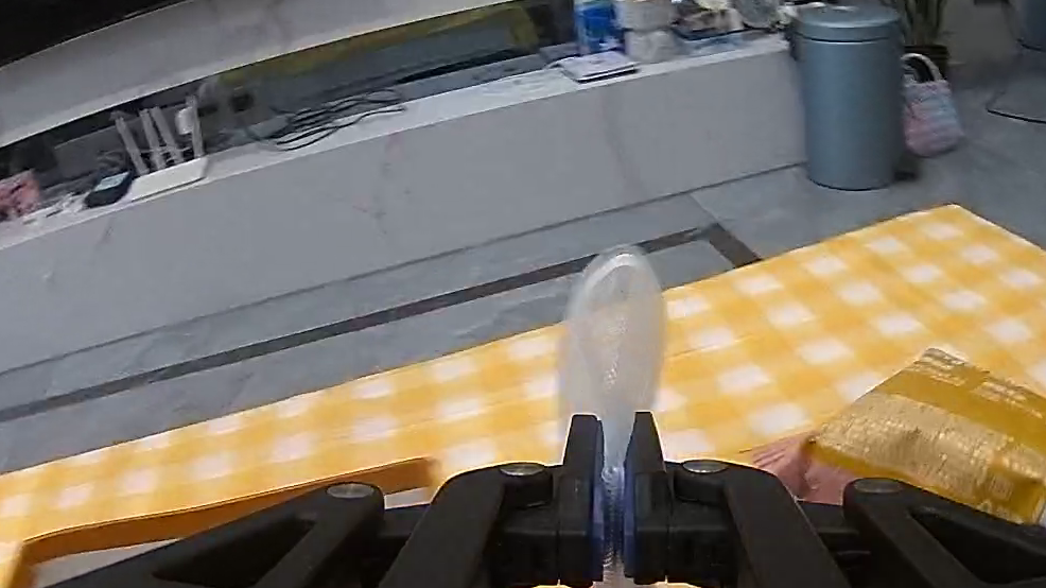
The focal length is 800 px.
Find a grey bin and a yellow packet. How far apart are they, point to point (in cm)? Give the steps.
Grey bin: at (849, 50), depth ≈ 164.6 cm
Yellow packet: at (948, 428), depth ≈ 18.9 cm
Offset in the image plane ≈ 62.5 cm
Depth offset = 164.6 - 18.9 = 145.7 cm
Total distance = √(offset in the image plane² + depth offset²) = √(62.5² + 145.7²) = 158.5 cm
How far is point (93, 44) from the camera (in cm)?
155.9
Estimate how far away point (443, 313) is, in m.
1.52
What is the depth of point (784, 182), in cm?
187.8
